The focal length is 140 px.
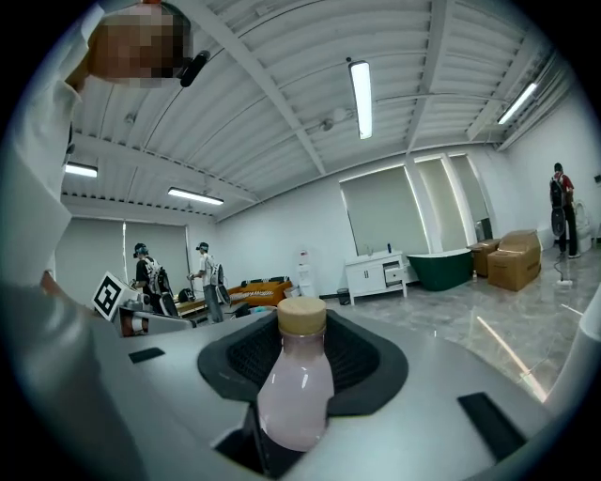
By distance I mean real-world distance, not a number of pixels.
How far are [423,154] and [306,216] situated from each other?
3.140m

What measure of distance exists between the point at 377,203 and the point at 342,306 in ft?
7.408

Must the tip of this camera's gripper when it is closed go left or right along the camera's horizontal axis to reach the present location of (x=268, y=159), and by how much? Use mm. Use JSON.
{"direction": "left", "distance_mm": 641}

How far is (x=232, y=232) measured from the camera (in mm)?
4213

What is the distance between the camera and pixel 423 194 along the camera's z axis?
93.12 inches

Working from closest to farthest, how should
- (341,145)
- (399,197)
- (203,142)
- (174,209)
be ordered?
(203,142)
(341,145)
(399,197)
(174,209)

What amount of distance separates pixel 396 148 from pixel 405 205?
121.8cm

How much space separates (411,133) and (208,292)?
4.996m

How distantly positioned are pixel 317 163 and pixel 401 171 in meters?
1.916

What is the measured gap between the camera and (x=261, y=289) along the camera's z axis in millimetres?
3288

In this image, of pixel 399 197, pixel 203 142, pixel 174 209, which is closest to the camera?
pixel 203 142

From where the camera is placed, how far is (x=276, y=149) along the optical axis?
86.35 inches

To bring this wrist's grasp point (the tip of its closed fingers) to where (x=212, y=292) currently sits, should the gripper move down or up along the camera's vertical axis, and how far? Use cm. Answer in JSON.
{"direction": "down", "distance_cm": 98.7}

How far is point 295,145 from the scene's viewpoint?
2.160 m

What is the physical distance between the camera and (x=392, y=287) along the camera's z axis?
2.161 meters

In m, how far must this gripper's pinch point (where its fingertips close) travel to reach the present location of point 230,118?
2.259

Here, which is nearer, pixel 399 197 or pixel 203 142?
pixel 203 142

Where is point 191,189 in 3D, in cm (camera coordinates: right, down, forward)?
(-245.0, -114.6, 253.5)

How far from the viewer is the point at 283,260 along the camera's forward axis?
355.8 centimetres

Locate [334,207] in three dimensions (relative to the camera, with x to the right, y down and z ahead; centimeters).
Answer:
(72.4, -78.2, 312.8)

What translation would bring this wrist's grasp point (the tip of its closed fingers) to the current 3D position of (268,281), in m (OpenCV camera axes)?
(-0.912, 1.001, 3.507)

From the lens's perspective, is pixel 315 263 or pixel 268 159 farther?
pixel 315 263

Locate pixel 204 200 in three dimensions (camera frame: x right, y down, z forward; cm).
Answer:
(-202.2, -84.0, 250.8)

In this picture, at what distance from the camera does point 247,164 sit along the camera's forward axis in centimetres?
240.0

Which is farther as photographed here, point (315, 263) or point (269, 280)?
point (269, 280)

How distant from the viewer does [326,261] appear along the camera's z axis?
315.8cm

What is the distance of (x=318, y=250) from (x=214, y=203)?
2.557m
